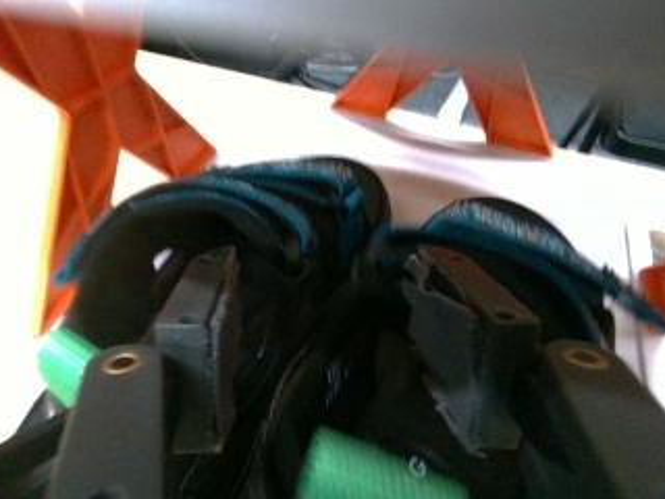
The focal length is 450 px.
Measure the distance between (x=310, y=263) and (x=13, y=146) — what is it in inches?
10.61

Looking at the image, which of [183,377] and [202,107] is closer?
[183,377]

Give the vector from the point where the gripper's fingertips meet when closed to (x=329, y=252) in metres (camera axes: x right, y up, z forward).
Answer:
(0.001, 0.005, 0.027)

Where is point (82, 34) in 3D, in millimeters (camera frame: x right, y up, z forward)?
(-91, 78, 155)

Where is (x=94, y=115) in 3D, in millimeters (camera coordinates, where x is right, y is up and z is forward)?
(-93, 53, 169)

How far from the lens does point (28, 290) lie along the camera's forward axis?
0.204 metres

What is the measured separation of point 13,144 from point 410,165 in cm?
26.3

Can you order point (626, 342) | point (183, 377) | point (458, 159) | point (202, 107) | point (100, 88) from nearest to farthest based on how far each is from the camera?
1. point (183, 377)
2. point (100, 88)
3. point (626, 342)
4. point (458, 159)
5. point (202, 107)

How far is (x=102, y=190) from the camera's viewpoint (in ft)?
0.609

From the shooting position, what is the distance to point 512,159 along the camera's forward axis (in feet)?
0.962

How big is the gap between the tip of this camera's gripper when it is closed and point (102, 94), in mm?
126

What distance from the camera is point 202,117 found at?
32.3cm

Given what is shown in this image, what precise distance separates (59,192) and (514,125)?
0.253 m

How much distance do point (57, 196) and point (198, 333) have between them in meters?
0.131

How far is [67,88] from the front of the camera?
15.4 centimetres

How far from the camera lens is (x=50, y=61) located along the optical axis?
0.477 feet

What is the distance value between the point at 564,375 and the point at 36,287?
0.600 ft

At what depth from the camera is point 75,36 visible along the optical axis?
153 mm

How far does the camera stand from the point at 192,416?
0.069 meters

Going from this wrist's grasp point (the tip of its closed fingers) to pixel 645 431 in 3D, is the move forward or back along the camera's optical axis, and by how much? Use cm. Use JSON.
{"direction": "back", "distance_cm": 5.8}

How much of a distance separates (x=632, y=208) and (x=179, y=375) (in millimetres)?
277

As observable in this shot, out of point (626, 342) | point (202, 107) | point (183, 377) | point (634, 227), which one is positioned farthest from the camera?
point (202, 107)

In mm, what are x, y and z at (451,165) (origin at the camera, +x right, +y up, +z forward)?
(72, 52, 285)

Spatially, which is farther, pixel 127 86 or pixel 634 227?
pixel 634 227

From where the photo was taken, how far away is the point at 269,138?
29.4cm

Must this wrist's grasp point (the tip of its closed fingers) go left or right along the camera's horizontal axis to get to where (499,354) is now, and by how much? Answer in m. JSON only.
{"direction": "right", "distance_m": 0.028}

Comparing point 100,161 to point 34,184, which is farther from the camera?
point 34,184
